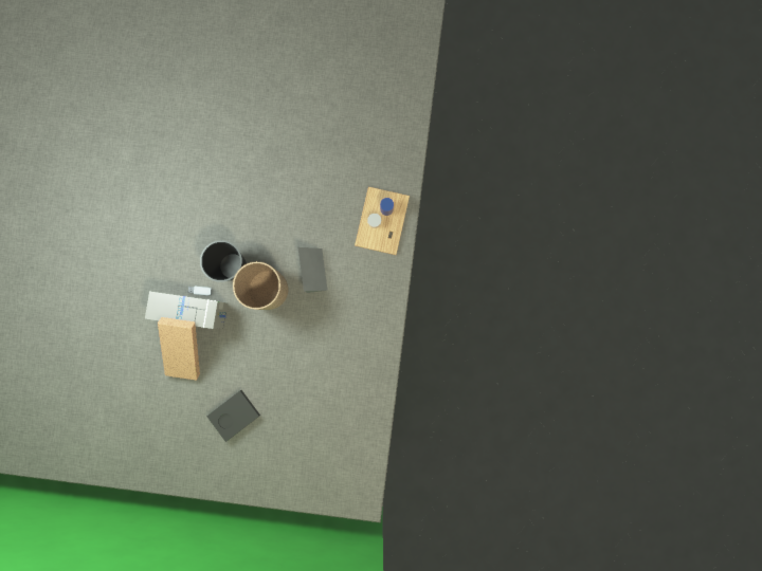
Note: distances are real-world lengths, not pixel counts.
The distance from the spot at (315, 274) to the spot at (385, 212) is 182 mm.
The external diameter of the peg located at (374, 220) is 27 mm.
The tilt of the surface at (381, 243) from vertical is 90 deg.
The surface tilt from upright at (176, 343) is 49 deg.
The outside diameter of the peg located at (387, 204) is 26 mm.
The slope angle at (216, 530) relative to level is 90 deg.
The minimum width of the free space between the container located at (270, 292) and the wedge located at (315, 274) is 34 mm.
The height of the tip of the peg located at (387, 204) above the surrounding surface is 48 mm.
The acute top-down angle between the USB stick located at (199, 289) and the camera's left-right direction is 5 deg.
